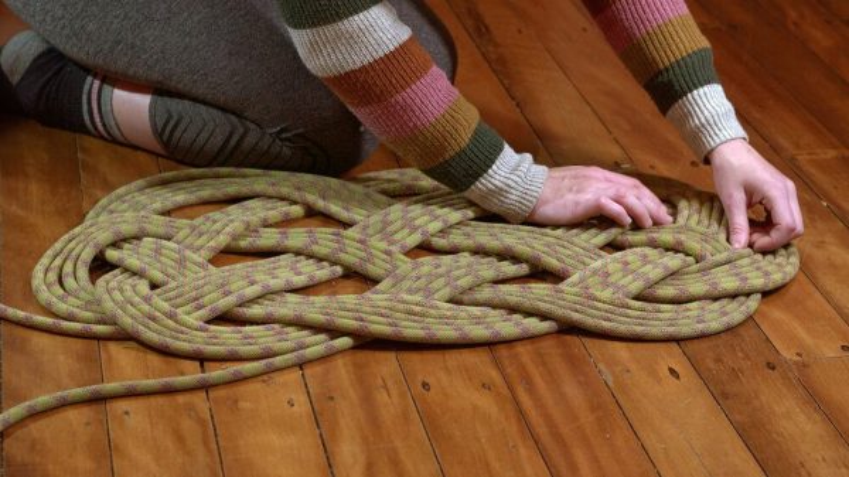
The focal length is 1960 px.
Tell me the distance from the camera to the ribbed knit cuff at (510, 186).

roughly 1.93 meters

Give an estimate of the distance between the point at (507, 337) and the ribbed knit cuff at (510, 186).

roughly 0.17 meters

If you stretched a string from the point at (137, 166) straight to the point at (829, 305), how long would it be?

roughly 0.73 meters

i need the depth for the point at (137, 166)

roughly 2.06 meters

Estimate how far from the lens the point at (463, 313) is.

roughly 1.84 meters

Tell me how far into the scene the point at (507, 337) sits, measured from the camera.

roughly 1.84 meters

I want to know how far the point at (829, 305) is from the camera.

roughly 1.93 meters

